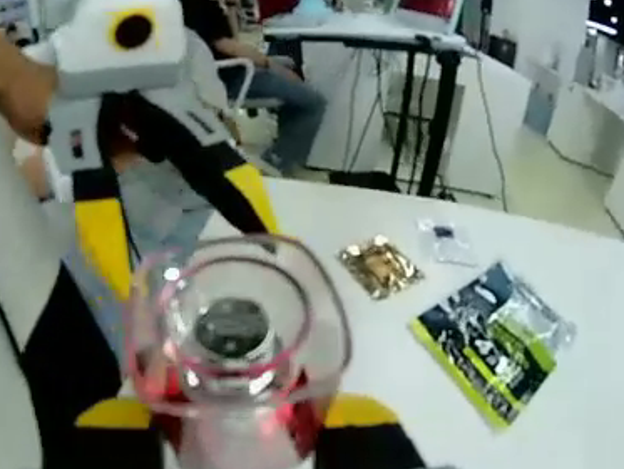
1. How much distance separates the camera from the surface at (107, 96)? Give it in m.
0.164m
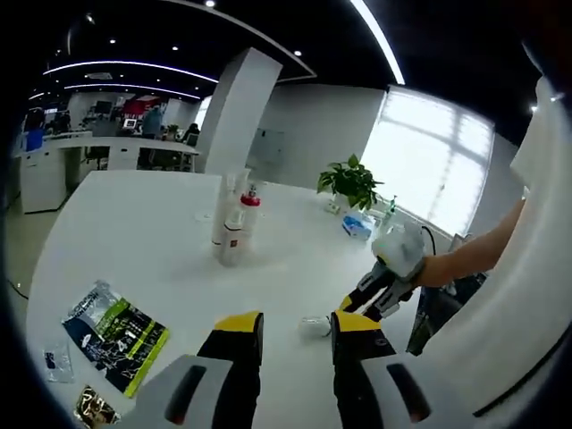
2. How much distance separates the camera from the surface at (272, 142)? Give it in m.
3.122m
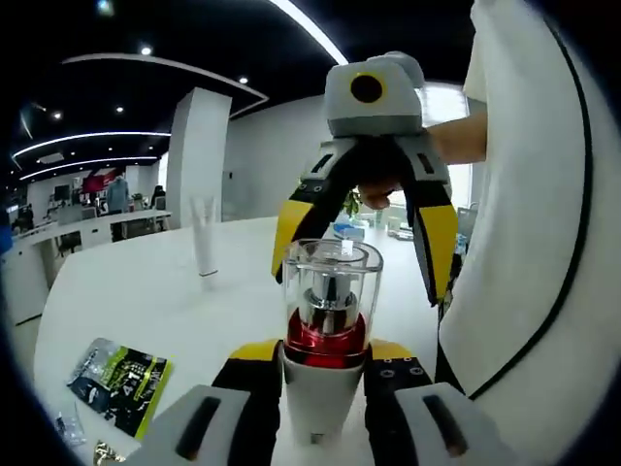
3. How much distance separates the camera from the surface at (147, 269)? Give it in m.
0.388m
